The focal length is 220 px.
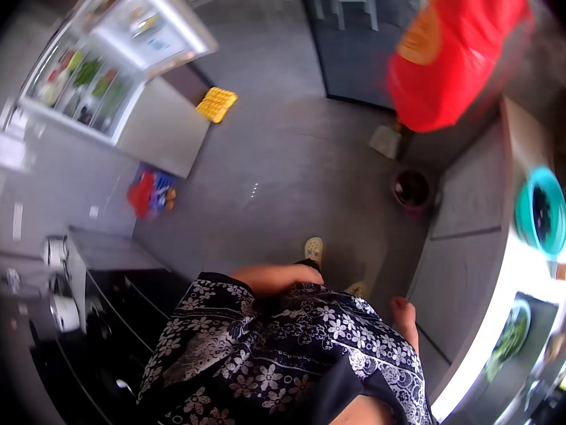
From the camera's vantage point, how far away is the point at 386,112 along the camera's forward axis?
1.278m

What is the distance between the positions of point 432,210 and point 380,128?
2.105ft

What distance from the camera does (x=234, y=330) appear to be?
0.598 ft

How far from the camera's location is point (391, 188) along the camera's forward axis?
108.8cm

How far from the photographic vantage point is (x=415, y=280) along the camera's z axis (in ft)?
3.388

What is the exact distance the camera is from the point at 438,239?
0.879 meters

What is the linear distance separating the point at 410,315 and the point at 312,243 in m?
0.802

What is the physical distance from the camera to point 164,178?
1670mm

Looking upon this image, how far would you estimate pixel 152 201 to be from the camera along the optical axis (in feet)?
5.175

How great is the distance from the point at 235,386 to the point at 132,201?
80.61 inches

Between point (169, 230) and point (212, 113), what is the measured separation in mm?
1037

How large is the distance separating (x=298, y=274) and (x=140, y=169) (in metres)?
1.878

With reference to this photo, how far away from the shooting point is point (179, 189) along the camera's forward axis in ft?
5.723

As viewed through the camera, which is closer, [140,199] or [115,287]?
[115,287]

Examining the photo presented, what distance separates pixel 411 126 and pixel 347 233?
1.292 meters

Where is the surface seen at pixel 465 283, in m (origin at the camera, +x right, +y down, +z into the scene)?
(0.590, 0.232, 0.490)

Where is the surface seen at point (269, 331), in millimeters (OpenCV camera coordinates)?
(-16, 132, 216)

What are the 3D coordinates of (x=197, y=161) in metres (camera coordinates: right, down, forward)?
(-0.707, -0.420, 1.673)

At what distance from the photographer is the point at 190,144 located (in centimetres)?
167.5

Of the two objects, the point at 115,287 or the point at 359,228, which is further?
the point at 359,228
